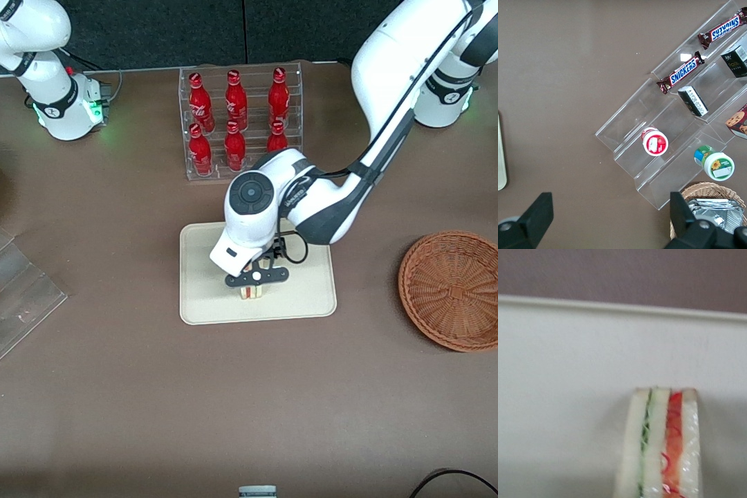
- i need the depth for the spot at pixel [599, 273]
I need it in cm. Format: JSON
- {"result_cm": 25.1}
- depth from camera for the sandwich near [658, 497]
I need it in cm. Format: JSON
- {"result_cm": 18.3}
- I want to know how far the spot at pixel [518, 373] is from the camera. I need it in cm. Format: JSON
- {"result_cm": 26.4}
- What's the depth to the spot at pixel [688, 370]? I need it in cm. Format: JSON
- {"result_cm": 24.9}
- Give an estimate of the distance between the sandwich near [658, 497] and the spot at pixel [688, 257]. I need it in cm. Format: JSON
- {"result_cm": 16.6}
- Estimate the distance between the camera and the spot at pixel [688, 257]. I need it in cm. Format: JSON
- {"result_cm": 24.3}
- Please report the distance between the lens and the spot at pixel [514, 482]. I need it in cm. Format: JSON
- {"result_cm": 27.4}
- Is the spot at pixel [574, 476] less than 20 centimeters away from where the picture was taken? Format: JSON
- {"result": false}
